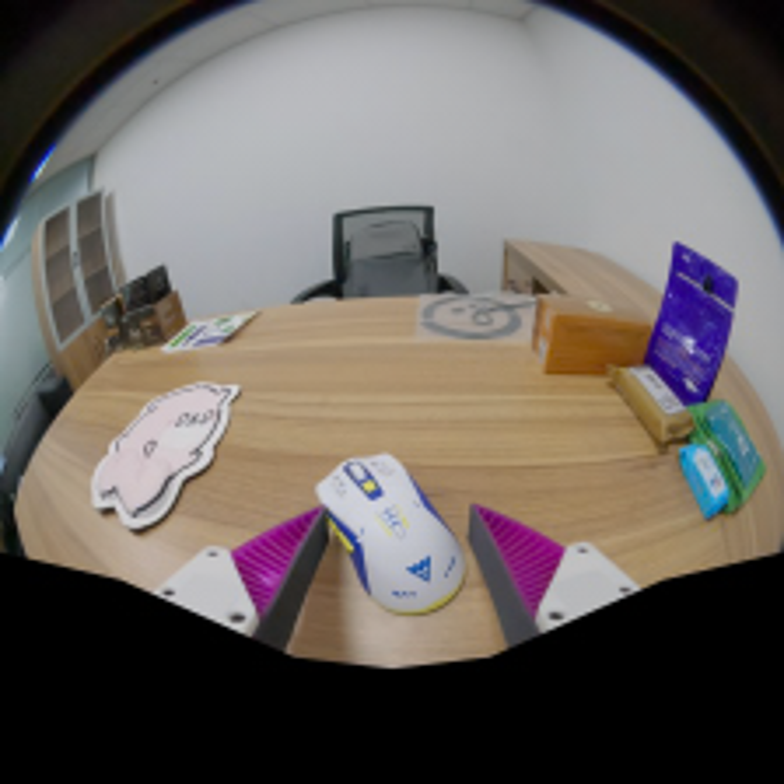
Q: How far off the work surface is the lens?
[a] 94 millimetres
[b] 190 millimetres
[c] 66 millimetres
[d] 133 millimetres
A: [b]
